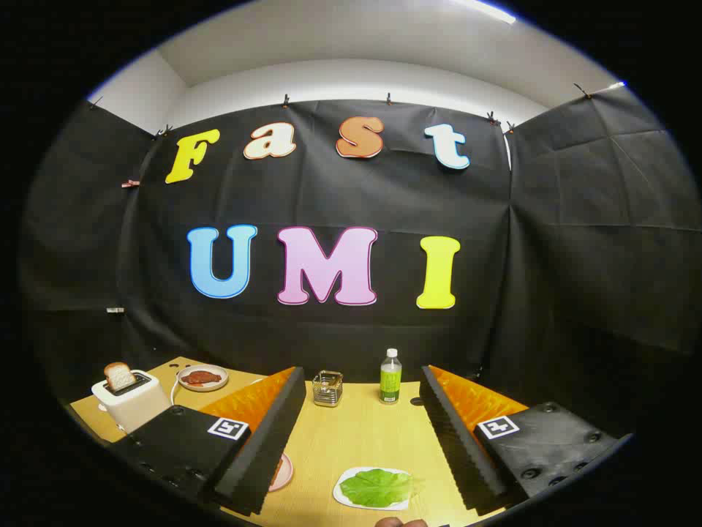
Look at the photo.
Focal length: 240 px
[request] I need to know which of the point at column 436, row 109 and the wooden table located at column 362, row 438 is farther from the camera.
[reply] the point at column 436, row 109
[request] Answer this for the image: the point at column 224, row 172 closer to the camera than the green bottle located at column 391, row 376?
[reply] no
[request] Work out how far the point at column 457, row 251 is from the camera's viewpoint. Answer in m.
[reply] 0.852 metres
[request] Can you measure the green bottle located at column 391, row 376 to the wooden table located at column 362, row 438, in m?
[reply] 0.222 metres
[request] i need the depth for the point at column 338, row 154
Answer in m.
[reply] 0.857 metres
[request] The point at column 338, row 154 and the point at column 447, row 243: distance, in m?
[reply] 0.585 metres
